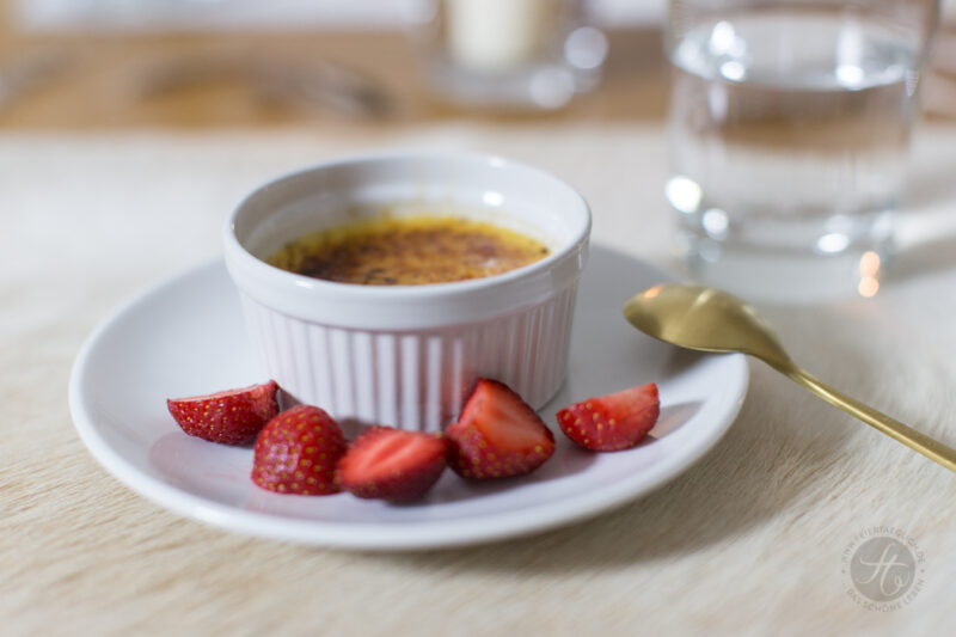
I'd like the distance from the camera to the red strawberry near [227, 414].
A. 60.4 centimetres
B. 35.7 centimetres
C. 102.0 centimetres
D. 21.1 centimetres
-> B
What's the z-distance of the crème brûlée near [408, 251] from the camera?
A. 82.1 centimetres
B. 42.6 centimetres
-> B
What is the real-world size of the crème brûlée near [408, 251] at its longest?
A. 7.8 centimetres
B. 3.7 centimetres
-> A
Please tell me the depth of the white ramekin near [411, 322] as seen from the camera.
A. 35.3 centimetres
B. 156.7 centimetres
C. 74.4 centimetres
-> A
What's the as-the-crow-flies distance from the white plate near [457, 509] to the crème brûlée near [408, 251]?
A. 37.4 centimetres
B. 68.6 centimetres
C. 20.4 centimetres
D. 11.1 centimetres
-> D
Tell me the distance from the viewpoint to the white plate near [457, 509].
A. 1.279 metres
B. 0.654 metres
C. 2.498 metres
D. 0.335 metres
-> D
